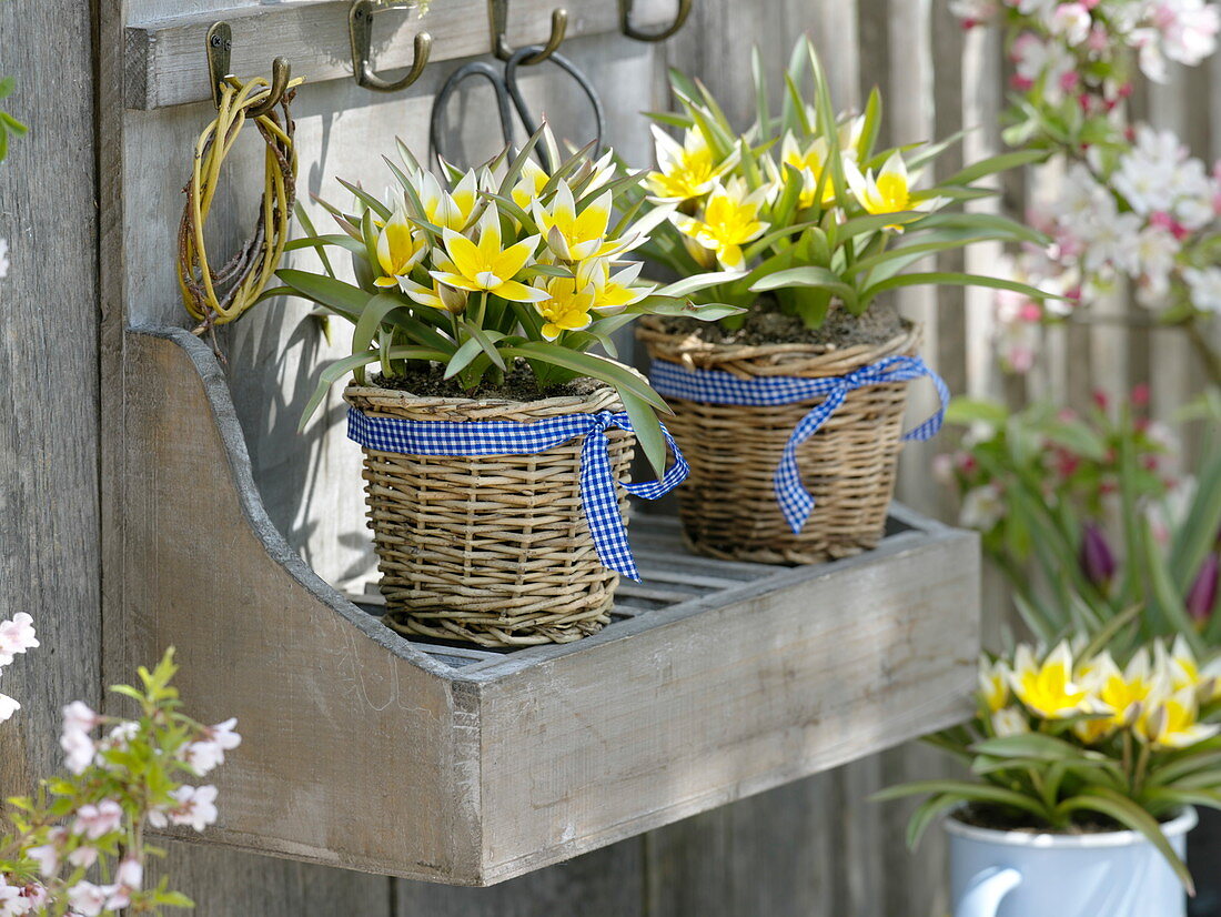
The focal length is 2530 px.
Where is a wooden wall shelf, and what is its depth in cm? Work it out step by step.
Pixel: (515, 712)
Opposite edges: (112, 621), (961, 718)
Apparent span = √((961 − 112)² + (718 − 621)²) = 855 px
Real span ≈ 40.1 cm
Depth = focal length × real span / apparent span = 2530 × 40.1 / 855 = 118.7 cm
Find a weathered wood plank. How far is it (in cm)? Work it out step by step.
Pixel: (724, 699)
Opposite edges: (483, 792), (974, 601)
Apparent span = √((974 − 483)² + (792 − 601)²) = 527 px
Real span ≈ 26.6 cm
Depth = focal length × real span / apparent span = 2530 × 26.6 / 527 = 127.7 cm
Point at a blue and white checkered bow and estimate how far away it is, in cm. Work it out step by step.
Pixel: (528, 444)
Opposite edges: (351, 407), (673, 489)
Apparent span = √((673 − 351)² + (489 − 407)²) = 332 px
Real span ≈ 15.5 cm
Depth = focal length × real span / apparent span = 2530 × 15.5 / 332 = 118.1 cm
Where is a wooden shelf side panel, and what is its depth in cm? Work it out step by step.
Pixel: (281, 648)
Opposite edges: (130, 336), (423, 878)
Apparent span = √((423 − 130)² + (878 − 336)²) = 616 px
Real span ≈ 28.5 cm
Depth = focal length × real span / apparent span = 2530 × 28.5 / 616 = 117.1 cm
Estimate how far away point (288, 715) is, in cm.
116.6
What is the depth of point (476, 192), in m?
1.19
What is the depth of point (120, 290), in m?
1.19
